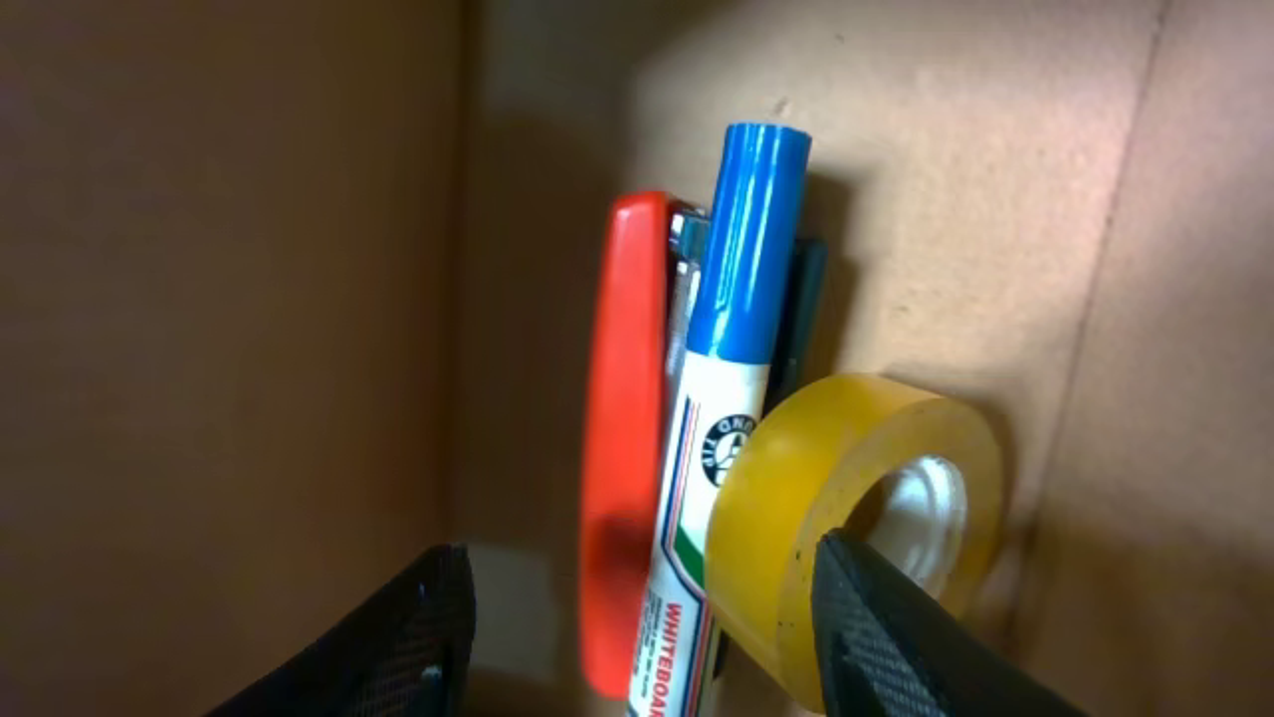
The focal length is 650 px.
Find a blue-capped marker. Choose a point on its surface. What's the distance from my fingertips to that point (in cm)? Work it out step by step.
Where the fingertips would meet: at (629, 593), depth: about 9.5 cm
Blue-capped marker: at (737, 315), depth: about 10.7 cm
Forward = object depth - fingertip depth = 10.7 - 9.5 = 1.2 cm
Right of the fingertips: about 1.8 cm
Down from the fingertips: about -4.1 cm
Distance = sqrt(forward^2 + right^2 + down^2) = sqrt(1.2^2 + 1.8^2 + (-4.1)^2) = 4.6 cm
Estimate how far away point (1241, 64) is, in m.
0.095
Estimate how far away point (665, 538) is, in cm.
11.7
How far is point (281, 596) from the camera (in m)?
0.111
